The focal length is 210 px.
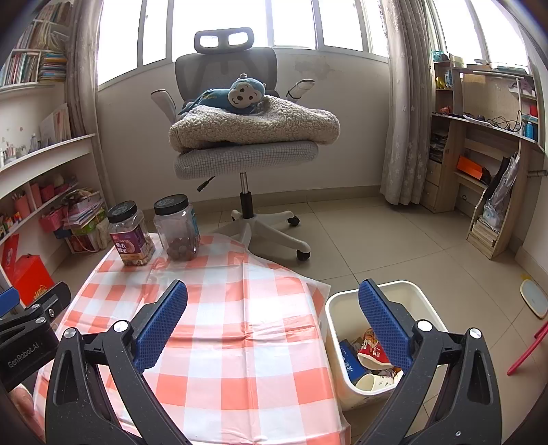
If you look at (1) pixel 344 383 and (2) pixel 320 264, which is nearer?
(1) pixel 344 383

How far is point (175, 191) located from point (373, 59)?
172.3cm

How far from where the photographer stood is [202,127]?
53.4 centimetres

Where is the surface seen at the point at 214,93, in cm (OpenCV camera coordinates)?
(-20.7, -45.5, 61.5)

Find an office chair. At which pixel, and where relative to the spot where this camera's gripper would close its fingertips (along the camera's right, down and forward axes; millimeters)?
[245,151], offset (-82, -243, 445)

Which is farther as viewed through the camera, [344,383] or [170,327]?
[344,383]

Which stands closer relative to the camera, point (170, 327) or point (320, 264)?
point (170, 327)

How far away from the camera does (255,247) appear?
1.03 metres

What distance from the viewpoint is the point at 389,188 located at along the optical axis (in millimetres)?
1270

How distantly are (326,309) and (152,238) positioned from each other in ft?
1.94

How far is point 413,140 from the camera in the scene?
1.06 meters

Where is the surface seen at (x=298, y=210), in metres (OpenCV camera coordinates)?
(0.158, -0.086, 1.375)

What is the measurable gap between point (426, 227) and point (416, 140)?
559mm

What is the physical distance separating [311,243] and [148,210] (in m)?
1.17

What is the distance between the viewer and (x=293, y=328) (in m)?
0.34

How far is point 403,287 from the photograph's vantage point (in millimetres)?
397

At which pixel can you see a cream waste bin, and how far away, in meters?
(420, 291), 0.363 meters

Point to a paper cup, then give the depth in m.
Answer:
(373,382), 0.317 m

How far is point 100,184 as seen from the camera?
1.09 metres

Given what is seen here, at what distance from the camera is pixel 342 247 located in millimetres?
988
